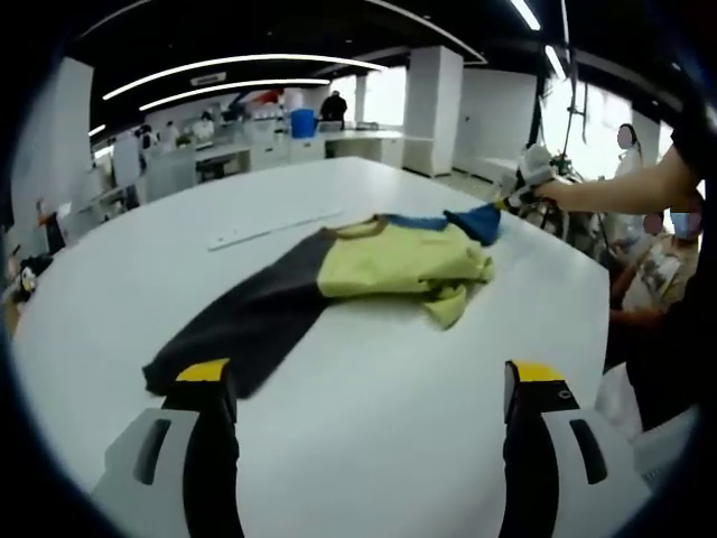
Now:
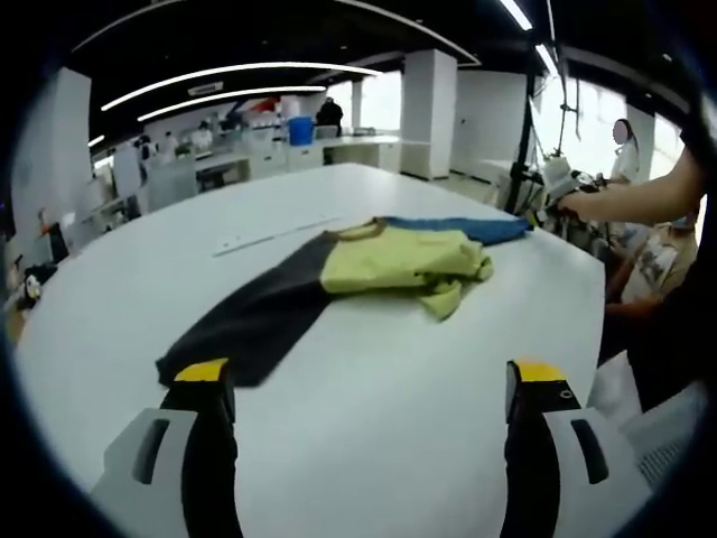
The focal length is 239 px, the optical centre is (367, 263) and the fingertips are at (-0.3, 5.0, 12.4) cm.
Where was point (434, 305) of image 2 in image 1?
[439, 312]
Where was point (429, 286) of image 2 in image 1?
[433, 292]
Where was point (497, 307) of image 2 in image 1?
[502, 313]
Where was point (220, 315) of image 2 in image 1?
[212, 317]
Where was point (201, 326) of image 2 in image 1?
[191, 329]
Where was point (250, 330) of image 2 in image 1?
[244, 333]
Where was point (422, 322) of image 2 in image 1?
[425, 328]
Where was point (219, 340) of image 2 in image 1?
[210, 344]
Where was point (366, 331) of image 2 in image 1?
[366, 337]
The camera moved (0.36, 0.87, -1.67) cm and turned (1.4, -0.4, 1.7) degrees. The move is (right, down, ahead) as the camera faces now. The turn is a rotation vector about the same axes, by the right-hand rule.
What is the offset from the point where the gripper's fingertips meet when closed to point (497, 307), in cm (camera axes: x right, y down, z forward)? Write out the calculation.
In image 1: (502, 313)
Lens distortion: too large to triangulate
Estimated depth: about 28.9 cm
Right of the camera: about 18.0 cm
Down from the camera: about 6.1 cm
Offset = (right, down, depth) - fingertips = (18.0, 6.1, 28.9) - (-0.3, 5.0, 12.4) = (18.3, 1.1, 16.5) cm
If I closed now, would that point be between the fingertips? no
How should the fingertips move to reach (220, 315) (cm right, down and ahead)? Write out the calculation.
In image 1: (212, 317)
Lens distortion: too large to triangulate
Estimated depth: about 24.9 cm
Right of the camera: about -18.2 cm
Down from the camera: about 6.5 cm
Offset = (right, down, depth) - fingertips = (-18.2, 6.5, 24.9) - (-0.3, 5.0, 12.4) = (-17.9, 1.5, 12.5) cm
If I closed now, would that point be between the fingertips? no
